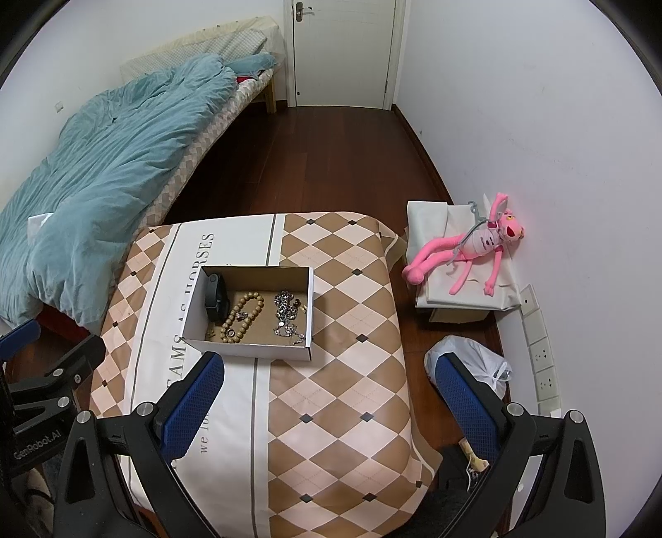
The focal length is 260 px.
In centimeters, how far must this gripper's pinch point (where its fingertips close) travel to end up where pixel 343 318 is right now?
27.0

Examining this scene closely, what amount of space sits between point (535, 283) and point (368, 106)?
208.5 cm

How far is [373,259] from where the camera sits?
0.458 meters

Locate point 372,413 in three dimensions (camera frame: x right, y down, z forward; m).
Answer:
(0.060, 0.183, 0.317)

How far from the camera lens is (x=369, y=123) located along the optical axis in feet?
5.635

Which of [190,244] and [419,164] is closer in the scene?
[190,244]

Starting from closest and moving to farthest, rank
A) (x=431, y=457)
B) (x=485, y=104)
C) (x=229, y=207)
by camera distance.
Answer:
(x=431, y=457) → (x=485, y=104) → (x=229, y=207)

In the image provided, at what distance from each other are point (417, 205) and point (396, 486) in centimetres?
87.6

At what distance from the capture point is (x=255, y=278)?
1.269ft

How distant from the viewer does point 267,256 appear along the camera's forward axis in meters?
0.459

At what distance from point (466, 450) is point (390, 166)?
1451 mm

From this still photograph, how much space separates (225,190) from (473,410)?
1.419 meters

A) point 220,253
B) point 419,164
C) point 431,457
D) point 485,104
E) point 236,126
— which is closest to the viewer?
point 431,457

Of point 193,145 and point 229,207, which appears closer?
point 193,145

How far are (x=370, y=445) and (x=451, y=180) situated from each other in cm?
121.8

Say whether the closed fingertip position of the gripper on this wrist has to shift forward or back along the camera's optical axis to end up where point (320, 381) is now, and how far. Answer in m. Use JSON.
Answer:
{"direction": "forward", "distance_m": 0.216}

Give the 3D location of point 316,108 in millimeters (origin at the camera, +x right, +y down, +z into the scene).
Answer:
(-110, -1536, 1886)

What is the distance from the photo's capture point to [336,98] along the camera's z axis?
1841 mm

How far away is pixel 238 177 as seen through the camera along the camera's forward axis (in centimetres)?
129.8

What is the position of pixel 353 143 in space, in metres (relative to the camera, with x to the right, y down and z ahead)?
(0.159, -0.913, 1.515)

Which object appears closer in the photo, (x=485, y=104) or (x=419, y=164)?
(x=485, y=104)

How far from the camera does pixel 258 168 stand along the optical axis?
1.347 metres

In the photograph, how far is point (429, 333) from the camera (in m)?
0.834

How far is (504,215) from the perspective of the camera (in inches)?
24.93

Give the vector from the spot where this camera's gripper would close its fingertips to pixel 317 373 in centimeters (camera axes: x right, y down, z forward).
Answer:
(-1.8, 9.6, 22.2)

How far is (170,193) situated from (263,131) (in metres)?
1.316

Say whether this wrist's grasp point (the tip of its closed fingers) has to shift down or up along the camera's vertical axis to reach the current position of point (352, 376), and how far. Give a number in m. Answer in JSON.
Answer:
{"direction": "down", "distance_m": 0.100}
